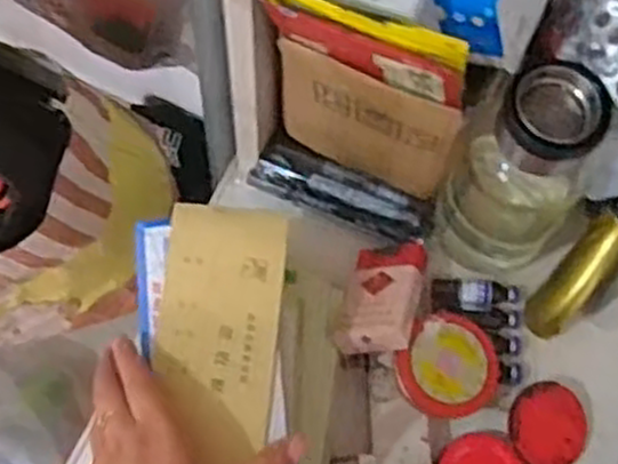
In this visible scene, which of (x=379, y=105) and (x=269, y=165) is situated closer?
(x=379, y=105)

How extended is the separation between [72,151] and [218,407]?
0.648 feet

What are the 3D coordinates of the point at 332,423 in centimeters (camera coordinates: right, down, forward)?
(1.7, 13.8, 63.9)

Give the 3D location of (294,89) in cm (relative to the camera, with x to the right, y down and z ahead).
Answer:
(-1.0, -9.6, 59.5)

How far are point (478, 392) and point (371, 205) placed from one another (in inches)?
6.26

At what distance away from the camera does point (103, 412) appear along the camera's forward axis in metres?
0.507

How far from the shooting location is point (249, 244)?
0.556 metres

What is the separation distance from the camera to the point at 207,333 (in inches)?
21.56

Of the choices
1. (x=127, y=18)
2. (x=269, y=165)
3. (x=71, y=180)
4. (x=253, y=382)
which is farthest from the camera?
(x=127, y=18)

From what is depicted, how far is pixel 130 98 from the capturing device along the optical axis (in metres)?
1.404

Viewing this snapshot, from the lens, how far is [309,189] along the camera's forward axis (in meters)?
0.677

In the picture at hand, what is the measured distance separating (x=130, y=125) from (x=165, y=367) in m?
0.249

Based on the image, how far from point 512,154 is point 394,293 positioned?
0.440 ft

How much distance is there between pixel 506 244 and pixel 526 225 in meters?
0.022

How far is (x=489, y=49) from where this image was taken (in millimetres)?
501

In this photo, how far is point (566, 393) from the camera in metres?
0.631

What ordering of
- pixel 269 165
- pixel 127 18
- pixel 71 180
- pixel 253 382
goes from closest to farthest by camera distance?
pixel 253 382
pixel 71 180
pixel 269 165
pixel 127 18

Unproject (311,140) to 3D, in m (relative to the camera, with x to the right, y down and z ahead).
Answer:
(0.002, -0.067, 0.640)

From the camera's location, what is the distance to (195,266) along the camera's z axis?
1.826 ft

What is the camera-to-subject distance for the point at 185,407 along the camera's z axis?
0.536 meters

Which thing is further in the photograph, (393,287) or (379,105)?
(393,287)

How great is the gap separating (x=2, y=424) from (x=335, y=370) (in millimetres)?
691
